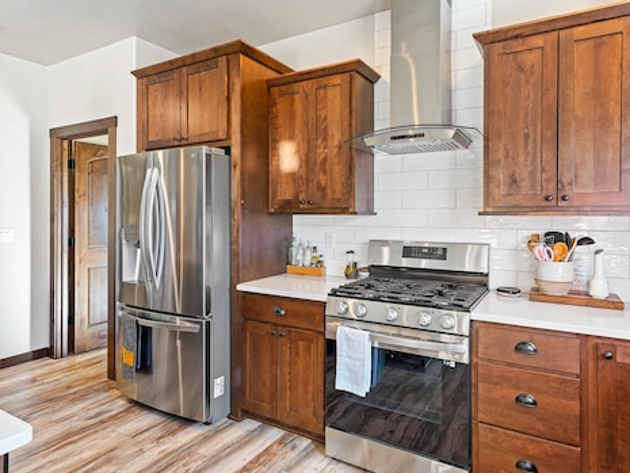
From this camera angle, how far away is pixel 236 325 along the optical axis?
277cm

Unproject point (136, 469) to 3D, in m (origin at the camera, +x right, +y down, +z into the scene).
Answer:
(-0.95, 1.24, 2.29)

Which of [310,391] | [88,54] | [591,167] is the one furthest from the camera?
[88,54]

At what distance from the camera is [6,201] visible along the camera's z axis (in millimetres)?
3707

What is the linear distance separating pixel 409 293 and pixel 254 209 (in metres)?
1.23

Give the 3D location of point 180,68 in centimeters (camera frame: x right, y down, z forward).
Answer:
(-95, -120, 298)

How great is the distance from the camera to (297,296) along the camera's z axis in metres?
2.47

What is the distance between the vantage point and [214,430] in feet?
8.81

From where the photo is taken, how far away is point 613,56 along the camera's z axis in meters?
1.87

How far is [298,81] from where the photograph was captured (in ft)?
9.27

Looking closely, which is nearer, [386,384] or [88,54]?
[386,384]

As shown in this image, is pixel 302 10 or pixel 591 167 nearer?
pixel 591 167

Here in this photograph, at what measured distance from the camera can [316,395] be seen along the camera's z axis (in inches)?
97.0

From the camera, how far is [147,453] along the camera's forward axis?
2.44 meters

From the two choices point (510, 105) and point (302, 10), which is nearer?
point (510, 105)

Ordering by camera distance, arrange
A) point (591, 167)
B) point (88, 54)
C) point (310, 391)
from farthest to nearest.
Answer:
point (88, 54) > point (310, 391) > point (591, 167)

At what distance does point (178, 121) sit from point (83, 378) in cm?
225

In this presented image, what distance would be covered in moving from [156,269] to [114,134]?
136cm

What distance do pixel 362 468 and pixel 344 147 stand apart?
1858 mm

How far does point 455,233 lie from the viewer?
2597mm

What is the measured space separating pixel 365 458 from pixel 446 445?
466 millimetres

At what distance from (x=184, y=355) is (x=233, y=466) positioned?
734 millimetres

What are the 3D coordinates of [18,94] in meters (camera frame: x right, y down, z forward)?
(-2.63, -1.27, 3.77)
